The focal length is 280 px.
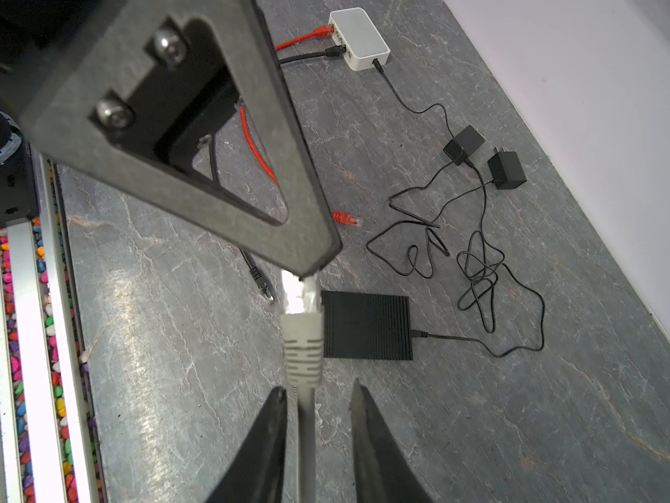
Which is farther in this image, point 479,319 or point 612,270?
point 612,270

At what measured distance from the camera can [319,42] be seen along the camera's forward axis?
46.5 cm

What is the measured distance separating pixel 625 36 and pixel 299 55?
18.28 inches

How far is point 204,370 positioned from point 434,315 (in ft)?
0.901

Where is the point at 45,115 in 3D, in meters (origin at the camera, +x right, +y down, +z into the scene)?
(-0.067, -0.029, 0.060)

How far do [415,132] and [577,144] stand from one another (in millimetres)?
277

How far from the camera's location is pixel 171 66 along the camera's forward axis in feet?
0.216

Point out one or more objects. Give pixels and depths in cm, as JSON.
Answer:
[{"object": "rail pebbles", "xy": [13, 333], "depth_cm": 25.7}, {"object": "power adapters", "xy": [506, 170], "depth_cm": 43.9}, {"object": "plug", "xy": [302, 344], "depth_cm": 8.5}, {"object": "small switch", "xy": [360, 37], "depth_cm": 46.0}, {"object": "ribbed switch", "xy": [367, 324], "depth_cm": 31.6}]

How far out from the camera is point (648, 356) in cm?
42.8

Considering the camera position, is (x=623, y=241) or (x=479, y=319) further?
(x=623, y=241)

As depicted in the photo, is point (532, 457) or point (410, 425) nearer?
point (410, 425)

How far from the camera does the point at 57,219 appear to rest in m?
0.300

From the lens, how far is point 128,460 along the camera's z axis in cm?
25.2

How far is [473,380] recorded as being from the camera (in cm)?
35.4

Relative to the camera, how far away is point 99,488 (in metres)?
0.244

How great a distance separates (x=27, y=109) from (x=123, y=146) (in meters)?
0.019

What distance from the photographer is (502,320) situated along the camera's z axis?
1.276 feet

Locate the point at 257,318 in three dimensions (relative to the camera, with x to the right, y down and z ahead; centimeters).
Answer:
(-8.8, 7.0, 31.4)
